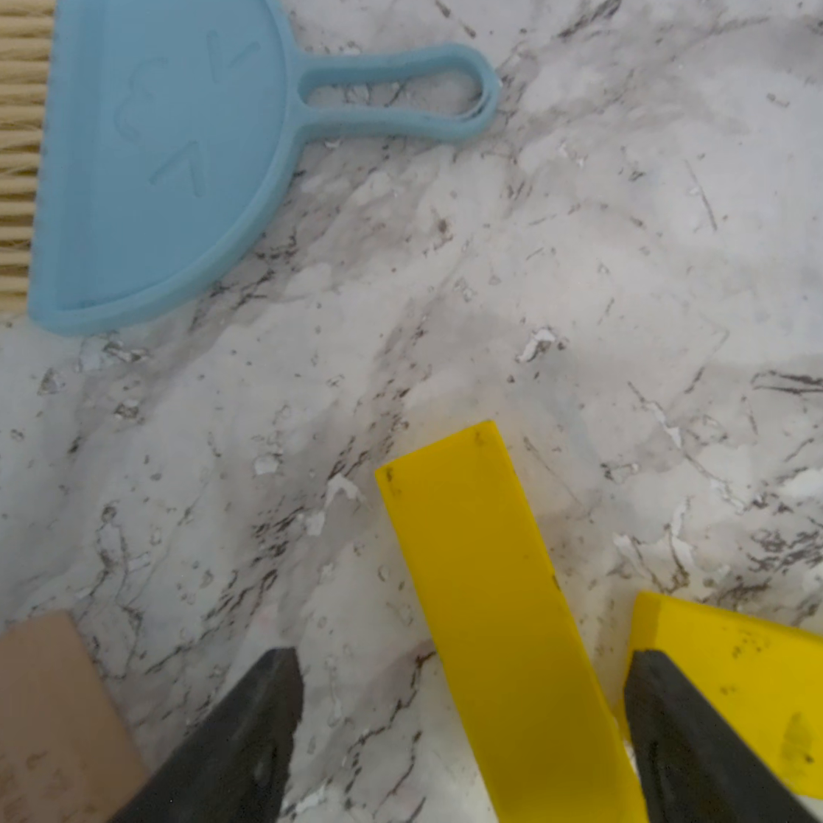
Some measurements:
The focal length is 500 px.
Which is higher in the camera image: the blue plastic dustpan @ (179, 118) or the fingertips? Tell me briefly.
The blue plastic dustpan @ (179, 118) is higher in the camera image.
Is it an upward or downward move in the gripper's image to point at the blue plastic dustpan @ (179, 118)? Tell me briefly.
Go up.
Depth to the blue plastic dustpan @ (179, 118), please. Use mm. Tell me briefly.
Its depth is about 138mm.
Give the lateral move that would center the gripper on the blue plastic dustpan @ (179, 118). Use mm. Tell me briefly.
Just about 78mm to the left.
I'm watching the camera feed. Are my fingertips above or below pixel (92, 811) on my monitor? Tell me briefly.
The fingertips appear above pixel (92, 811) in the frame.
